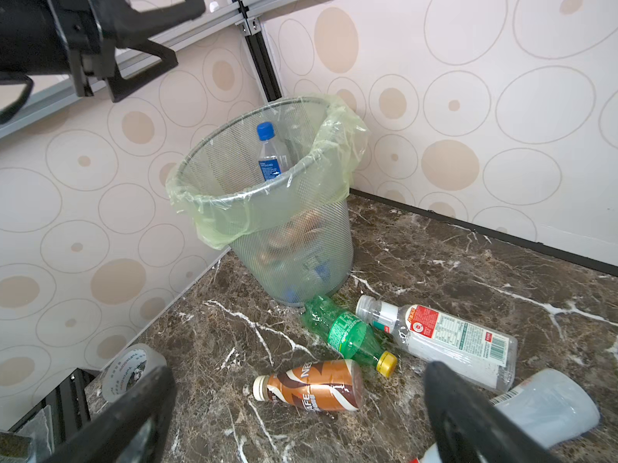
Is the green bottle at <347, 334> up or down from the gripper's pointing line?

Down.

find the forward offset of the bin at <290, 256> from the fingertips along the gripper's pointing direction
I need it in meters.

~0.305 meters.

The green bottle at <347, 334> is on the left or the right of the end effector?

Right.

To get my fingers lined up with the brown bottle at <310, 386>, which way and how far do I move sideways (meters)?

0.016 meters right.

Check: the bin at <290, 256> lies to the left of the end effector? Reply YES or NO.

YES.

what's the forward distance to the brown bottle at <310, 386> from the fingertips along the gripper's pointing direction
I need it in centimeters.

~16.5 centimeters.

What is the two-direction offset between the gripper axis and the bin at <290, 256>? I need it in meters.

0.016 meters left, then 0.142 meters down.

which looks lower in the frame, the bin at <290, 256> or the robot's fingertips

The robot's fingertips.

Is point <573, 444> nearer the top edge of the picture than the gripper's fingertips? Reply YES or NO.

NO.

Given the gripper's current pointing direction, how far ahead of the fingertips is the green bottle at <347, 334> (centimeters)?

~21.7 centimeters.

